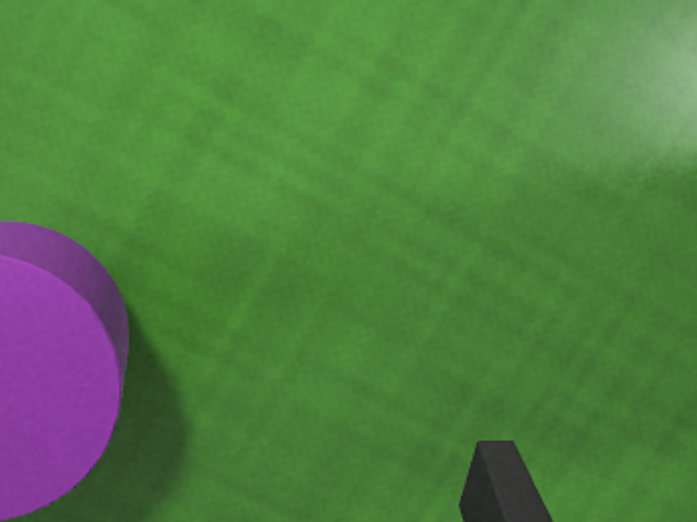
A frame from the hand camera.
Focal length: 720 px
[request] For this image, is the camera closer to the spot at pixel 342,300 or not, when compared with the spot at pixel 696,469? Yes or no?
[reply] yes
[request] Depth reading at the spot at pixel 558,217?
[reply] roughly 16.4 centimetres
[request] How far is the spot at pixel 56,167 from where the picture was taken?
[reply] roughly 13.5 centimetres
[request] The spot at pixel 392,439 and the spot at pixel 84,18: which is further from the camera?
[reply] the spot at pixel 392,439
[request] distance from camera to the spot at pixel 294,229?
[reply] roughly 15.1 centimetres
